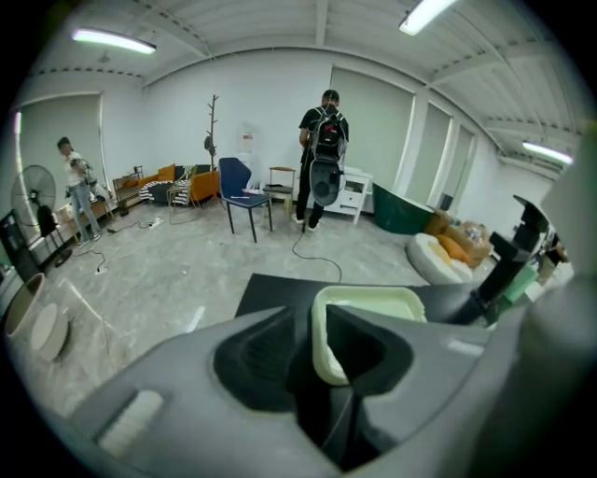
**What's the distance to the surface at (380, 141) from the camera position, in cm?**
200.1 cm

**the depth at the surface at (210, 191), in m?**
2.120 m

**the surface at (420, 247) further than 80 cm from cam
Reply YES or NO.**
YES

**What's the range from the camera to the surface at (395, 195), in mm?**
1742 mm

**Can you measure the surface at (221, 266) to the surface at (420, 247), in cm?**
205.1 cm

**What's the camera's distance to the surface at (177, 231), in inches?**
53.0 in

